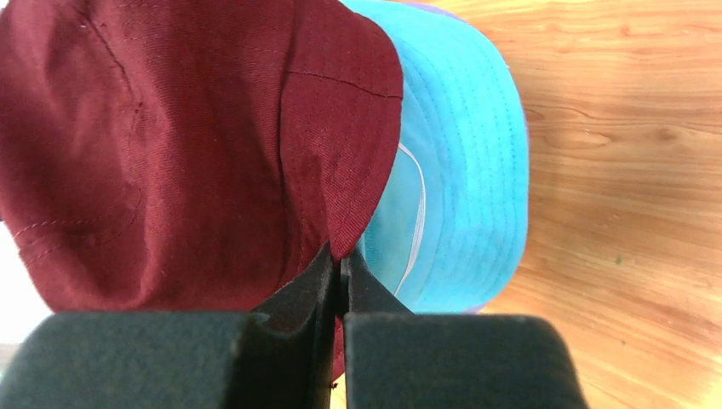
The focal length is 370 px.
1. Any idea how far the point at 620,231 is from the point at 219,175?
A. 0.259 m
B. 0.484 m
A
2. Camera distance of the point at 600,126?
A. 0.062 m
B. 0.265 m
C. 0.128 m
B
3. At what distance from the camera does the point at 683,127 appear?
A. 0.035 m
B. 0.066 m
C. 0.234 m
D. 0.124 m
C
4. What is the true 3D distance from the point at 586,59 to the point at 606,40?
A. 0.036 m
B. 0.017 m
B
